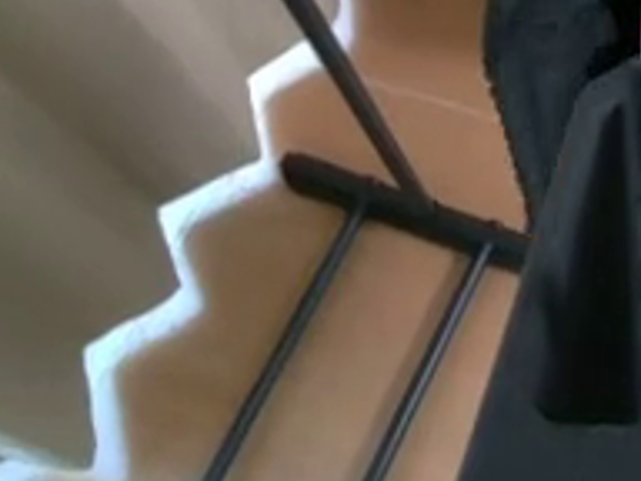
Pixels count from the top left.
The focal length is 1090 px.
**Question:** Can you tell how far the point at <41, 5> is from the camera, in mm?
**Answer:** 1012 mm

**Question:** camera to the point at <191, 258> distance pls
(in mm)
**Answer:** 1399 mm

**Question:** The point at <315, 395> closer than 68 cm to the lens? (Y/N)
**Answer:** N

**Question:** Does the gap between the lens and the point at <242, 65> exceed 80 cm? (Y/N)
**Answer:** Y

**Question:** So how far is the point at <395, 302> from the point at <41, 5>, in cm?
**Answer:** 50.2 cm

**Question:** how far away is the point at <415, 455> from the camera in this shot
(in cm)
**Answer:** 119.5 cm

